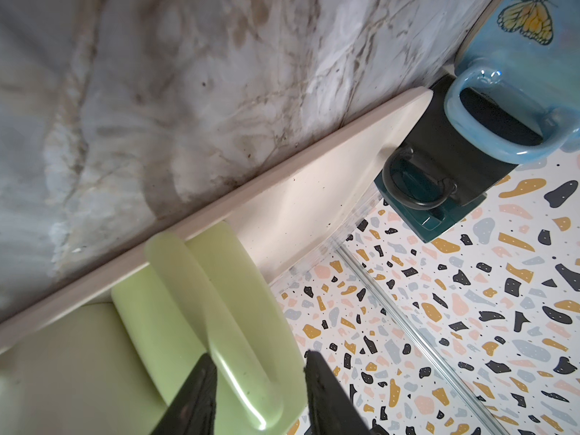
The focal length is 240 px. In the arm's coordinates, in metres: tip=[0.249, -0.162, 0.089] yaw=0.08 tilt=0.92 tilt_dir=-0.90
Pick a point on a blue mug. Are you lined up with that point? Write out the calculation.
Blue mug: at (538, 50)
Spot straight below the gripper: (162, 206)
Gap right in the picture ~ 0.260 m
Gap up in the picture ~ -0.005 m (as if seen from straight overhead; perspective puts the point's pixel above the landing spot)
Picture right, in the arm's axes = (cos(yaw), sin(yaw)) = (cos(0.08), sin(0.08)) = (0.997, 0.080)
Picture up, in the arm's axes = (-sin(yaw), cos(yaw)) = (-0.080, 0.997)
Move = gap right * picture right + gap up * picture up = 0.260 * (0.997, 0.080) + (-0.005) * (-0.080, 0.997) = (0.260, 0.016) m
Target = tip + move = (0.249, -0.162) + (0.260, 0.016) = (0.509, -0.146) m
Length of the move = sqrt(0.260**2 + 0.016**2) = 0.260 m
Lined up (within 0.02 m)? 0.260 >= 0.02, so no
